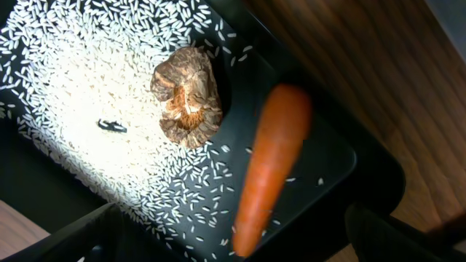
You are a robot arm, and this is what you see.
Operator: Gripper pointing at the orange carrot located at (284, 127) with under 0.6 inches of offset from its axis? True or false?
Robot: False.
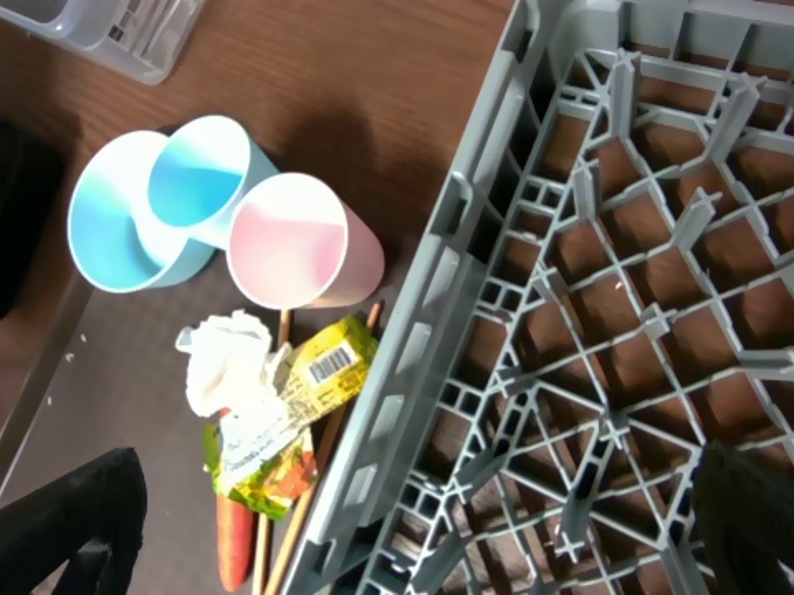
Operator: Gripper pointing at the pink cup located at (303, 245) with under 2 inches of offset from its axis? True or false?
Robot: False.
